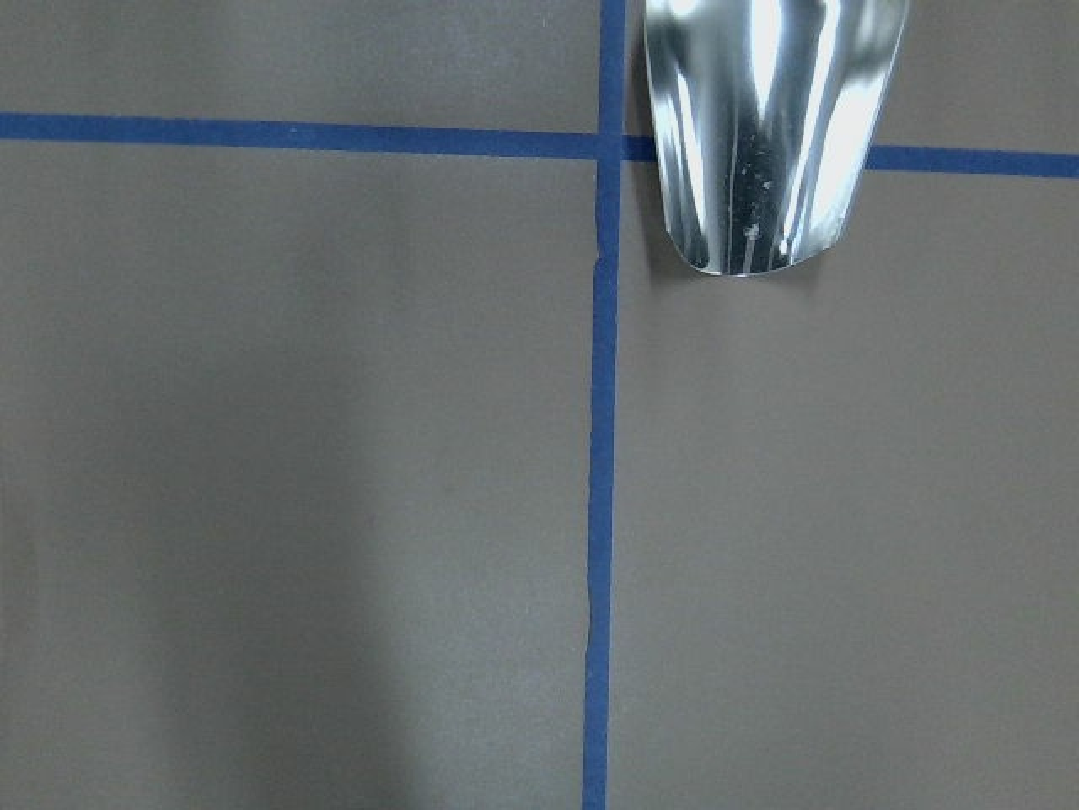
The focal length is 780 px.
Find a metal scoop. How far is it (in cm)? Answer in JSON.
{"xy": [778, 211], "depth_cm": 29.8}
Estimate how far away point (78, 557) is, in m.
0.304
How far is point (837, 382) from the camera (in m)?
0.327
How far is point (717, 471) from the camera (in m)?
0.325
